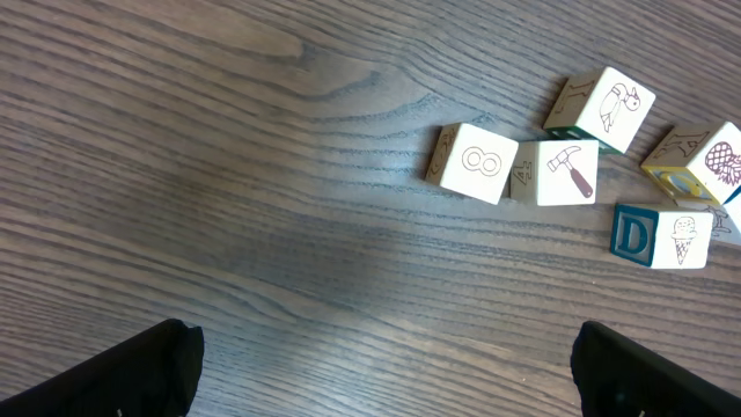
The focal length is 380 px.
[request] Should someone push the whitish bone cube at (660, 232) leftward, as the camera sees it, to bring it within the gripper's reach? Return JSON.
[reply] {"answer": "yes"}
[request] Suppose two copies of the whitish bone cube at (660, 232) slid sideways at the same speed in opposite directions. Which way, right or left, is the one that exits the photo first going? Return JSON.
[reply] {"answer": "right"}
